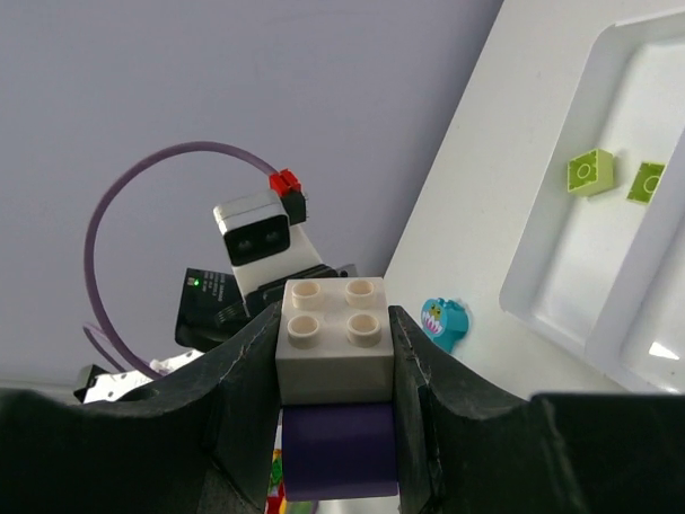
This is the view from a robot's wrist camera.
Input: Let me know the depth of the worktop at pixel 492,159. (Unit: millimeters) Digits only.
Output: 557
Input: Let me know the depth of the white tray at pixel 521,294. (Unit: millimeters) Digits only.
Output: 432
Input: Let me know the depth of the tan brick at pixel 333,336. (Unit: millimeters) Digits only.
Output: 123
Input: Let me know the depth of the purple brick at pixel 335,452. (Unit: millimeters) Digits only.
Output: 115
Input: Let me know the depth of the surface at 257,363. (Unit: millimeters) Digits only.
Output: 100
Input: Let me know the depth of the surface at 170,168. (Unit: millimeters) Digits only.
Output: 670
